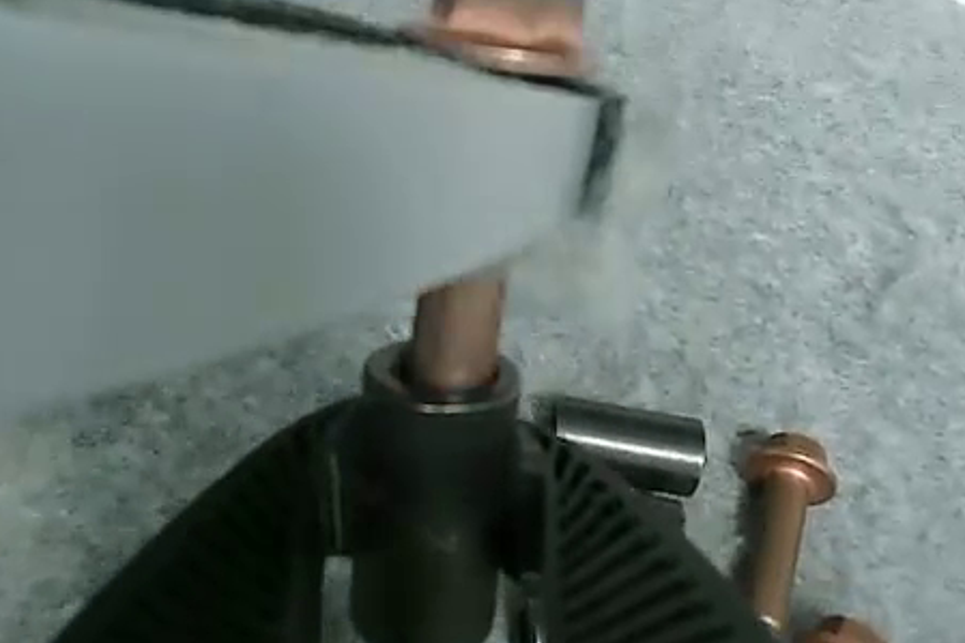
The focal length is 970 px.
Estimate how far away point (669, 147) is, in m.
0.31
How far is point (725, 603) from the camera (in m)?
0.09
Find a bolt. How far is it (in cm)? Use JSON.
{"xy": [794, 474], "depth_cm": 21.7}
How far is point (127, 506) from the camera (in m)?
0.20
